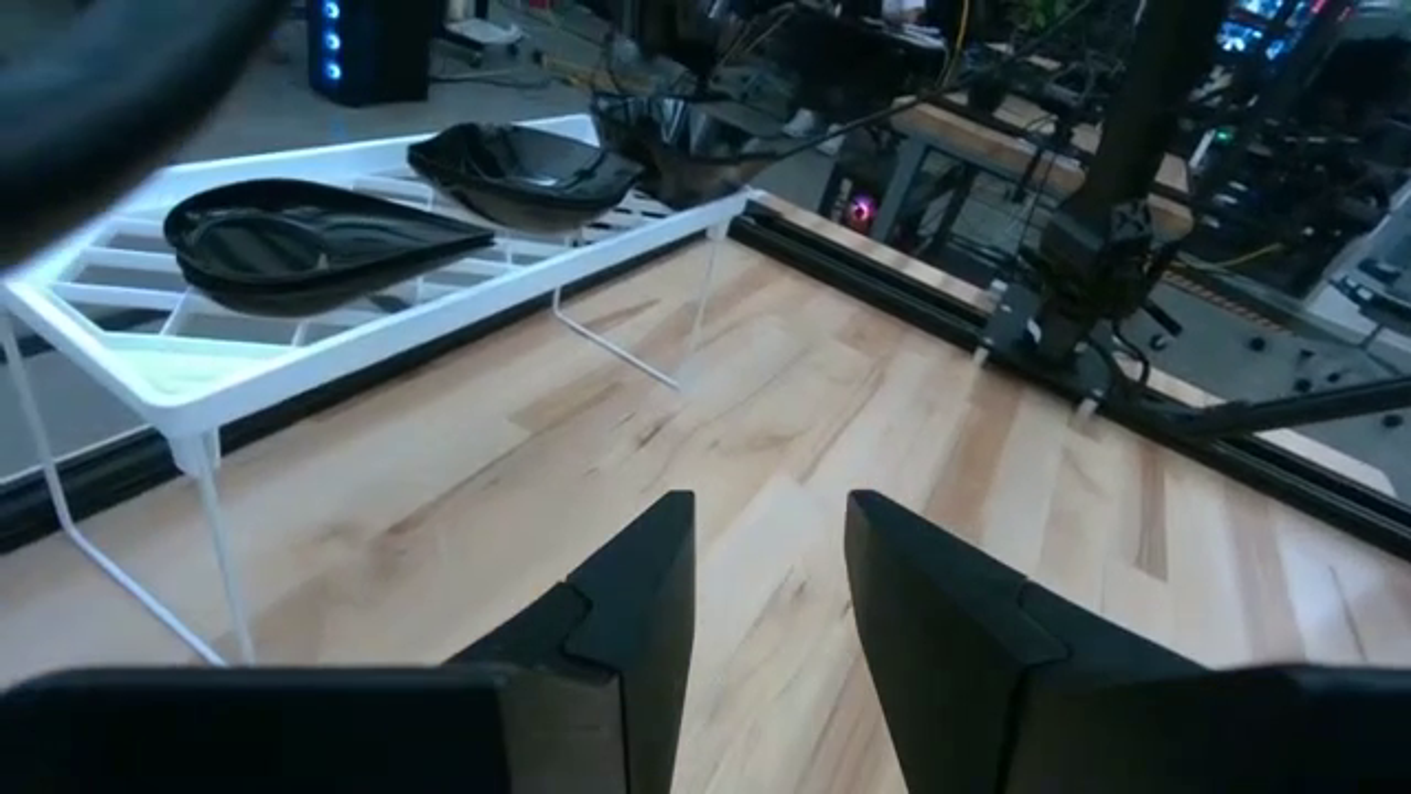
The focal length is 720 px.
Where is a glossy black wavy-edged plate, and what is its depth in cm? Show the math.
Location: (536, 179)
Edge pixels: (408, 149), (620, 202)
Size in the image = sqrt((620 - 408)^2 + (202 - 149)^2) = 219 px
Actual size ≈ 9.6 cm
Distance = focal length * actual size / size in the image = 720 * 9.6 / 219 = 31.6 cm
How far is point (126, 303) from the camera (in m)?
0.221
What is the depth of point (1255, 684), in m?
0.036
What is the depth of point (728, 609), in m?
0.376
